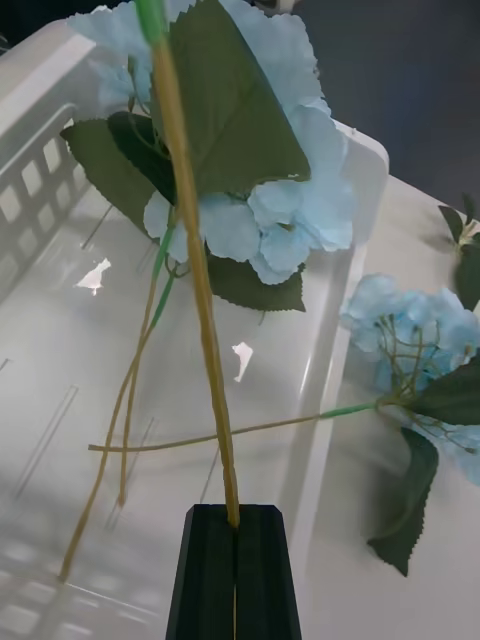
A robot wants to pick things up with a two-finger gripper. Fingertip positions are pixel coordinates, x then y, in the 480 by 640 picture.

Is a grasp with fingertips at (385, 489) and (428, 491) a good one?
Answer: Yes

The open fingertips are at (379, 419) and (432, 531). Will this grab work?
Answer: No

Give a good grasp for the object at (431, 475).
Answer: [[371, 474], [440, 494]]

